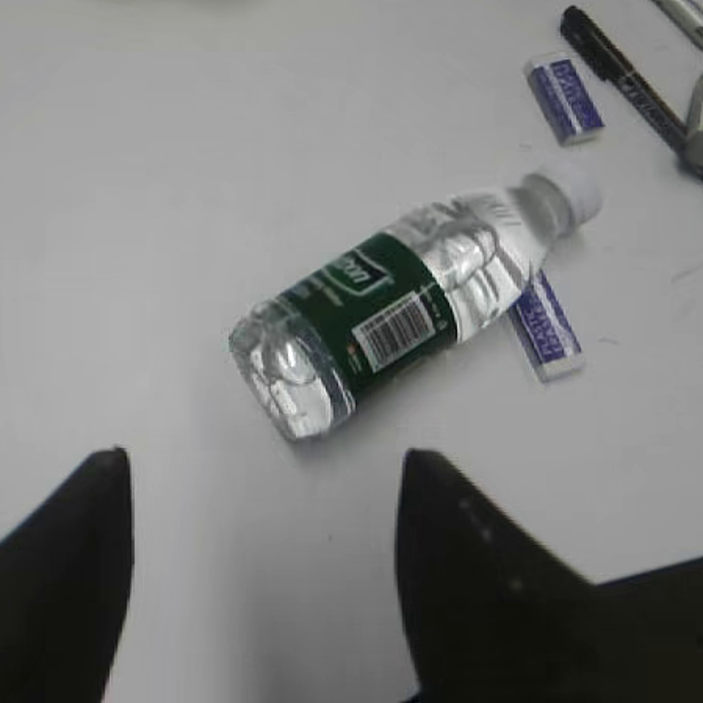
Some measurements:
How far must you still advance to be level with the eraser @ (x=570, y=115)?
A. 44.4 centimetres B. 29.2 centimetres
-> B
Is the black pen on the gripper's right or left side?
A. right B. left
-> A
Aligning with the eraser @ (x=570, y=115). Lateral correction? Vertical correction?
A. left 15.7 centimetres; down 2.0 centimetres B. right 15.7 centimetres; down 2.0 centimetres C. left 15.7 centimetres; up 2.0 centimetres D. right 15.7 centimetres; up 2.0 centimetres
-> D
